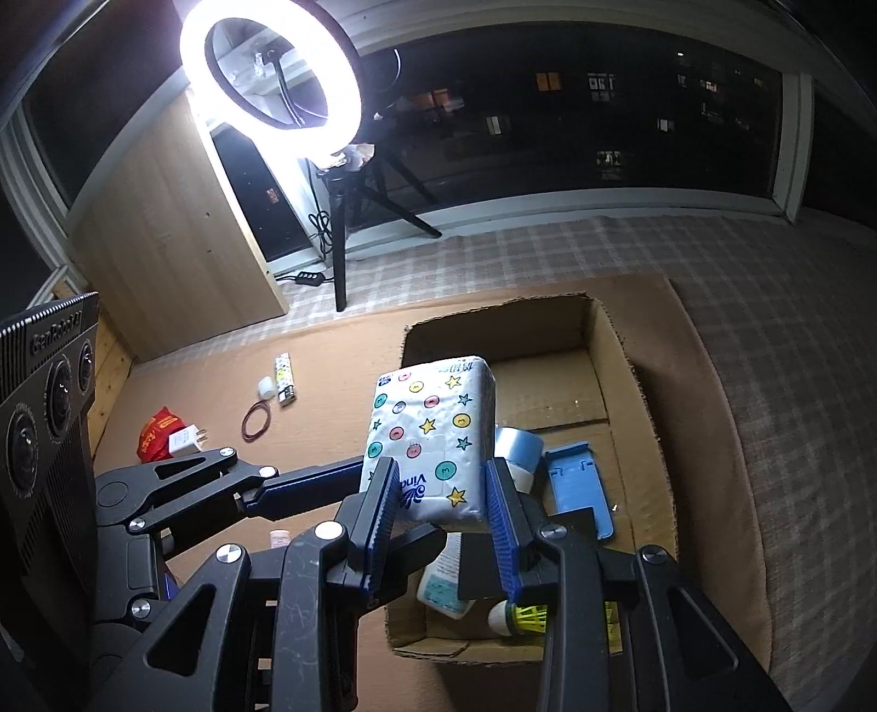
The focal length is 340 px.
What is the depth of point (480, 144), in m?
0.411
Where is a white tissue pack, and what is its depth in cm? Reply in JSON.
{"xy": [432, 438], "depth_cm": 13.0}
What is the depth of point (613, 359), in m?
0.236
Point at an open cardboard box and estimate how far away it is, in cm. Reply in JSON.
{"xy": [619, 350], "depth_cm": 22.1}
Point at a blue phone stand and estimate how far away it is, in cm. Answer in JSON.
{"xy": [580, 487], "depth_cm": 22.3}
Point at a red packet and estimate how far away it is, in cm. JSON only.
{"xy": [156, 432], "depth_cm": 36.8}
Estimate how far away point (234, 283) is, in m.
0.457
